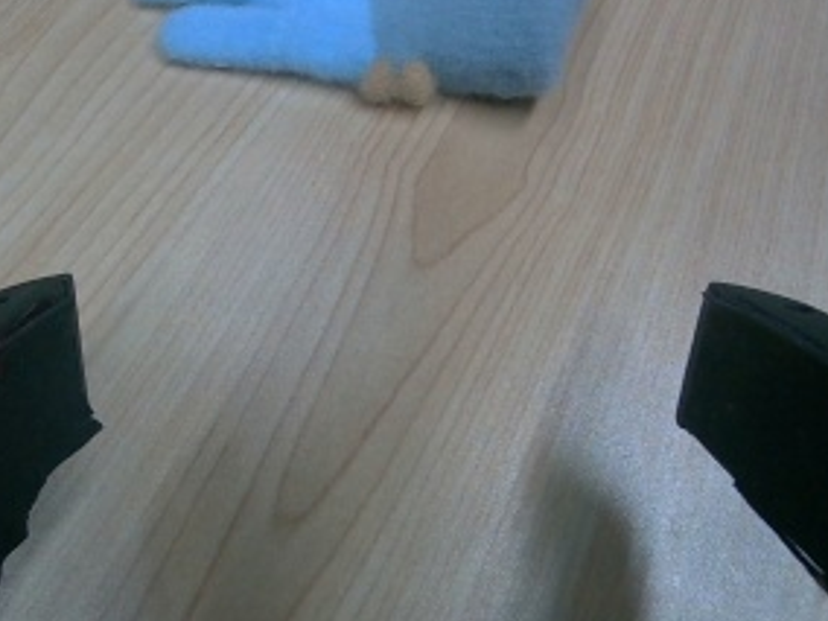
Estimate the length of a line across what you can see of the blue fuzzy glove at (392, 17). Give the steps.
Actual size ≈ 10.6 cm
Edge pixels: (170, 17), (575, 17)
Apparent size = 575 - 170 = 405 px
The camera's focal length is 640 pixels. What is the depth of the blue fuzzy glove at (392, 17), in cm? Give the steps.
Depth = focal length * actual size / apparent size = 640 * 10.6 / 405 = 16.8 cm
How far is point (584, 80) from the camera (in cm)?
16.3
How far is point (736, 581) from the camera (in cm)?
9.9
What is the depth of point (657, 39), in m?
0.170
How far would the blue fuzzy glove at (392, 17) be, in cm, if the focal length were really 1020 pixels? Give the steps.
Depth = focal length * actual size / apparent size = 1020 * 10.6 / 405 = 26.7 cm
